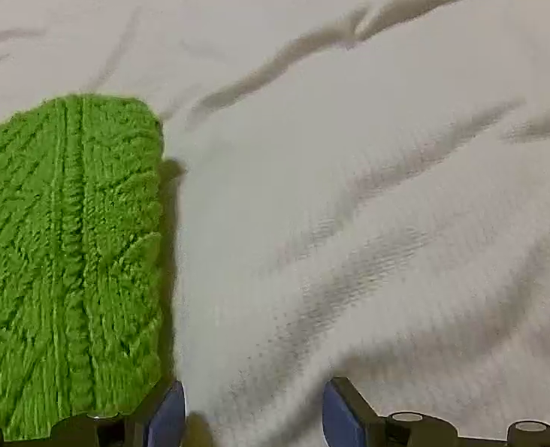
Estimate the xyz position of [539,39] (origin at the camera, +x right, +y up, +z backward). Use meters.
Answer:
(0.133, 0.094, -0.247)

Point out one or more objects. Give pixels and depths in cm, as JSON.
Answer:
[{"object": "rumpled cover", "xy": [512, 116], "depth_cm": 21.4}]

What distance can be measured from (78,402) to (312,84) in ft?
0.684

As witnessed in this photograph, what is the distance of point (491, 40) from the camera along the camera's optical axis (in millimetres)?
262

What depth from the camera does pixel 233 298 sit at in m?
0.196

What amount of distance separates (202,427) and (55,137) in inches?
5.79

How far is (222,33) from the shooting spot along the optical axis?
1.232ft

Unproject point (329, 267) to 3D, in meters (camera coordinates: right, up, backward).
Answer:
(0.019, -0.015, -0.188)

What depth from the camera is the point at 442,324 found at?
0.157 meters

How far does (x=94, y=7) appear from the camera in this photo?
503mm

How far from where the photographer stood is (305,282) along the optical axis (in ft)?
0.616

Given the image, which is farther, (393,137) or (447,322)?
(393,137)

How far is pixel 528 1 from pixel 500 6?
1.7 centimetres

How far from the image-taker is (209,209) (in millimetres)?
247

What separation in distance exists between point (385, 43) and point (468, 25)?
1.91 inches

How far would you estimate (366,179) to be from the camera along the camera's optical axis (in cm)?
21.8

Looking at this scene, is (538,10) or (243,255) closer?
(243,255)

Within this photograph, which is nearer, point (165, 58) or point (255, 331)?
point (255, 331)
